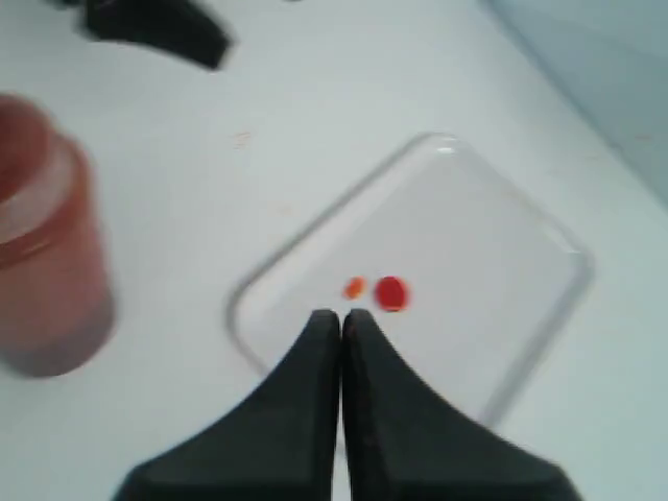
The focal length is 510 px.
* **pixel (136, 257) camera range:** 355 mm
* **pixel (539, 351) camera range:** 400 mm
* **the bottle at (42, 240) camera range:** 205 mm
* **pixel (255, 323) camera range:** 353 mm
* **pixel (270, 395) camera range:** 78 mm
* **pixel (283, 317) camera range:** 361 mm
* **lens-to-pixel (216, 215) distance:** 384 mm
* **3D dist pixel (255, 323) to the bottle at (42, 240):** 171 mm
